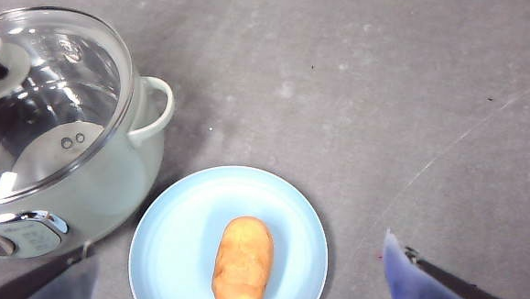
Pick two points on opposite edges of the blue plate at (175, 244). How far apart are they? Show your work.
Actual span ≈ 19.8 cm
Edges: (129, 262), (327, 262)
Apparent span = 327 − 129 = 198 px
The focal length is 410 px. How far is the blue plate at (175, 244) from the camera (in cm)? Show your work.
Depth = focal length × actual span ÷ apparent span = 410 × 19.8 ÷ 198 = 41.0 cm
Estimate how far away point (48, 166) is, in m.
0.483
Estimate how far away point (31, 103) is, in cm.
48.3
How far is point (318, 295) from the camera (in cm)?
38.9
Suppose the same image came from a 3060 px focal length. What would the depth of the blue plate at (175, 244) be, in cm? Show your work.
Depth = focal length × actual span ÷ apparent span = 3060 × 19.8 ÷ 198 = 306.0 cm
